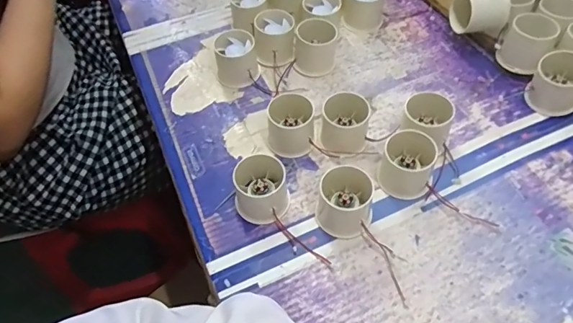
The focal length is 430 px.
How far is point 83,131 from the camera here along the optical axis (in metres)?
0.63

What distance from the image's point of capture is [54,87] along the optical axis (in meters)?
0.64

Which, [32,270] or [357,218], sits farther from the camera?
[32,270]

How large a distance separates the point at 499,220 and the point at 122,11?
1.924 feet

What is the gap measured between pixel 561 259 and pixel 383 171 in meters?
0.18

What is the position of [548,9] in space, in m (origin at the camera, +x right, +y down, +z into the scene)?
(0.325, -0.188, 0.533)

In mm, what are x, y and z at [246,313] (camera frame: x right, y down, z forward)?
(-30, 113, 321)

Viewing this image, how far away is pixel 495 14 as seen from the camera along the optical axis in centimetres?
52.3

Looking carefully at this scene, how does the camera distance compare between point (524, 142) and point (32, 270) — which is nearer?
point (524, 142)

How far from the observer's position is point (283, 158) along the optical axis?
487 mm

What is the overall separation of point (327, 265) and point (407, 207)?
105mm

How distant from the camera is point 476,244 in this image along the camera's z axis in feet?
1.38

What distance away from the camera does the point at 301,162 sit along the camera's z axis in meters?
0.48

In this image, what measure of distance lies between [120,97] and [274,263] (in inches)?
15.94

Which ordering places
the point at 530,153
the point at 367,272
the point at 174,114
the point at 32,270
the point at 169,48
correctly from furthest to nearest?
the point at 32,270 → the point at 169,48 → the point at 174,114 → the point at 530,153 → the point at 367,272

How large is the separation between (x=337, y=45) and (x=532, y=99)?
9.83 inches

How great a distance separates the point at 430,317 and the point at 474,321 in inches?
1.52

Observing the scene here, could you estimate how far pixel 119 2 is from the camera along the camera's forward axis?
65.7cm

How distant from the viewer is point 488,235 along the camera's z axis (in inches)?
16.61

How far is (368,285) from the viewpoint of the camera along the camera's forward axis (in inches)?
15.80

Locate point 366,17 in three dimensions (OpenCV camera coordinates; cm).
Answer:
(11.3, -20.3, 60.7)

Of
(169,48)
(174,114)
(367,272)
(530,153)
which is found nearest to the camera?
(367,272)

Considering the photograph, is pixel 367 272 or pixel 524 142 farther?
pixel 524 142
